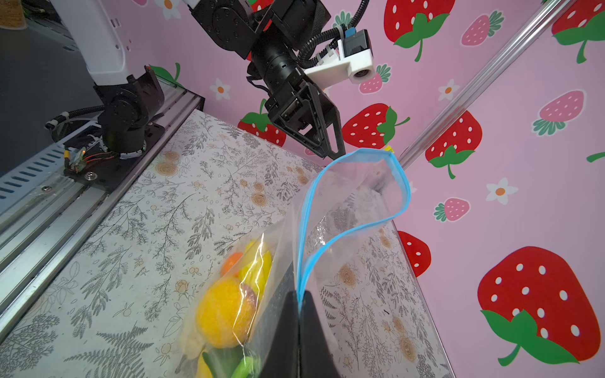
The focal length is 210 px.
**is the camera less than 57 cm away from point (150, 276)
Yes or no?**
yes

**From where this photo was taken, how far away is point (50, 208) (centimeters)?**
around 30.4 cm

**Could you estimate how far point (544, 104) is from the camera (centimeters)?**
around 50.0 cm

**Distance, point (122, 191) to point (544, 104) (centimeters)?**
around 91.9 cm

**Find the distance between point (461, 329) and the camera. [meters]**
around 0.494 m

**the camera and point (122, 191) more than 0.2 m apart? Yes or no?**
yes

